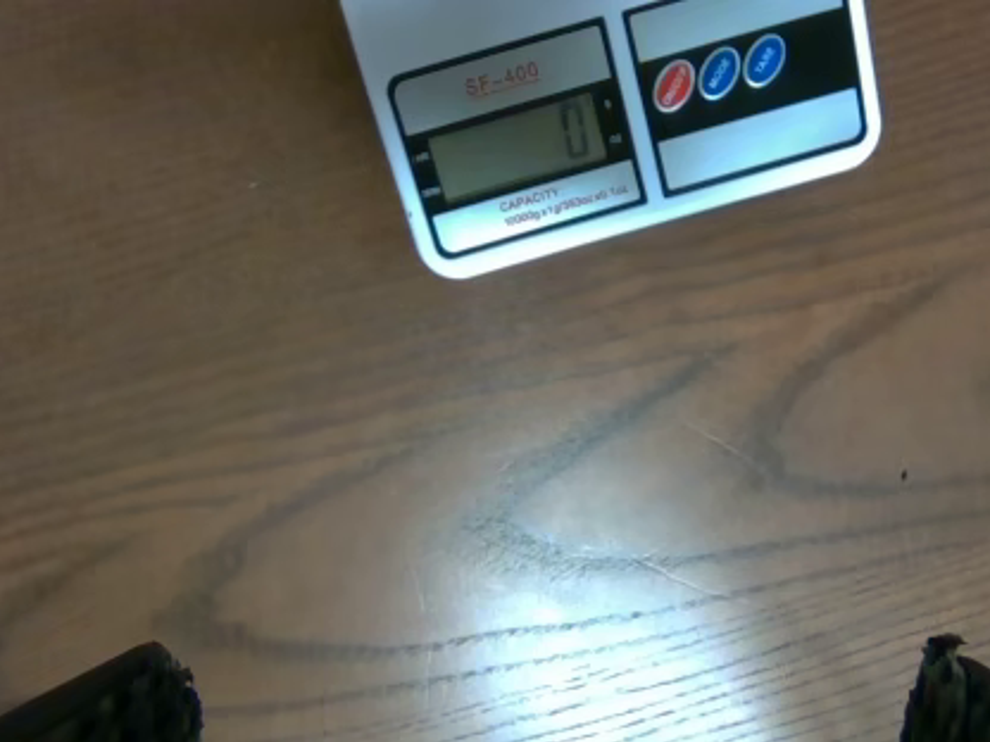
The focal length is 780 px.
**Question:** Say how far the tool tip is from the TARE button seen at column 767, row 55. Answer in inches. Reply in plain English.
**Answer:** The TARE button seen at column 767, row 55 is 8.4 inches away.

**Question:** Say how far the tool tip is from the scale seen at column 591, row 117. Answer in inches. Reply in plain English.
**Answer:** The scale is 7.5 inches away.

**Question:** Say how far the tool tip is from the red button seen at column 677, row 82. Answer in inches. Reply in plain English.
**Answer:** The red button seen at column 677, row 82 is 7.9 inches away.

